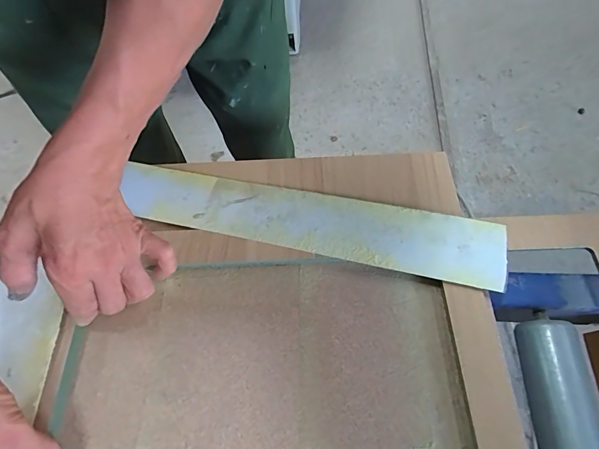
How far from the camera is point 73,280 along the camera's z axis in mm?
288

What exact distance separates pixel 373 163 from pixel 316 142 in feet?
2.73

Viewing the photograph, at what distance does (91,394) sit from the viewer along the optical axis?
0.33 meters

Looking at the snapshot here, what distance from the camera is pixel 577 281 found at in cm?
36.4

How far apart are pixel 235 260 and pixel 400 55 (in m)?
1.34

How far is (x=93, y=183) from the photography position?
0.30m

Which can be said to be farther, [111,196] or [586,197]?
[586,197]

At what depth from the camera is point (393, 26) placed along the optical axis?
153.0cm

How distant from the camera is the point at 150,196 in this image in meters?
0.40

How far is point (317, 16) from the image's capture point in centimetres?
161.2

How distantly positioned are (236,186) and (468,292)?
272mm

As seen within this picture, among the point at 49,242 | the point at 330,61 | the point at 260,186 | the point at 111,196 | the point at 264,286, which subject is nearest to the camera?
the point at 49,242

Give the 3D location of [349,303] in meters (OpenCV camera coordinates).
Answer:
(0.051, 0.080, 0.350)

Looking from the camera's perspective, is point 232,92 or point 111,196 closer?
point 111,196

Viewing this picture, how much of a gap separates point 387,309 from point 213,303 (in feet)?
0.58

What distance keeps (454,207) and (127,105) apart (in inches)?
13.12

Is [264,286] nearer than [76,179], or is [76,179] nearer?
[76,179]

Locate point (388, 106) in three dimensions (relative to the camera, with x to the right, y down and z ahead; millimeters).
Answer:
(343, -449, 1305)

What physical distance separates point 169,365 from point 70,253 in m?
0.14

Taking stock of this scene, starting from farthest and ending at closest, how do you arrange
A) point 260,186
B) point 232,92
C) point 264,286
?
1. point 232,92
2. point 260,186
3. point 264,286

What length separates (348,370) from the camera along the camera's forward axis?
1.055 ft

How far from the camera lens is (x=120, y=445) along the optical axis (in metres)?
0.31

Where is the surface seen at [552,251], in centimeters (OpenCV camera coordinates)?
(26.6, 2.9, 34.8)
